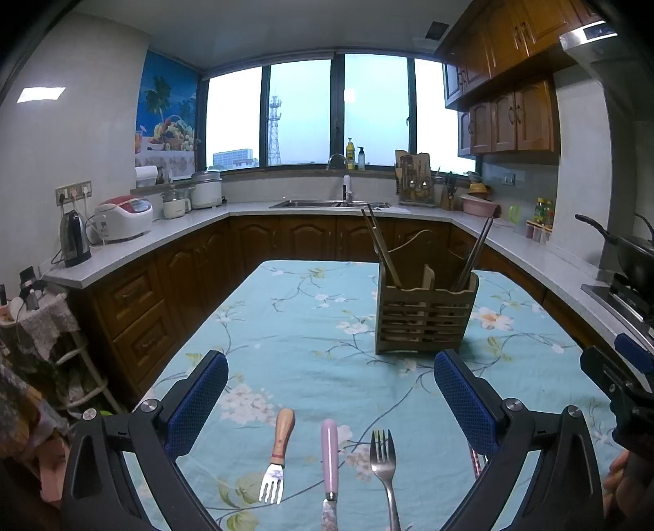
ok so the rice cooker at (123, 219) and the pink-handled knife at (329, 462), which one is further away from the camera in this shot
=> the rice cooker
Quick check: how far is the rice cooker at (123, 219) from the wooden-handled small fork at (278, 458) (millimetres)?
=> about 1299mm
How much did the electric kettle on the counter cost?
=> I can't tell from the photo how much the kettle cost.
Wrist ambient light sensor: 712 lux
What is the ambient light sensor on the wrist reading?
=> The wrist ambient light sensor reads 712 lux.
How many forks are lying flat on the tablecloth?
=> There are two forks lying on the tablecloth.
Measure point (268, 164) to the slatted wooden utensil holder at (425, 317), straight line. (Unit: millimetres)
=> about 2509mm
Measure how far the floral tablecloth at (303, 327) and the pink-handled knife at (329, 462) are from each other. (Unit: millimetres)
=> about 281mm
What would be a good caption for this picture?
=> Robot gripper in a sunny home kitchen
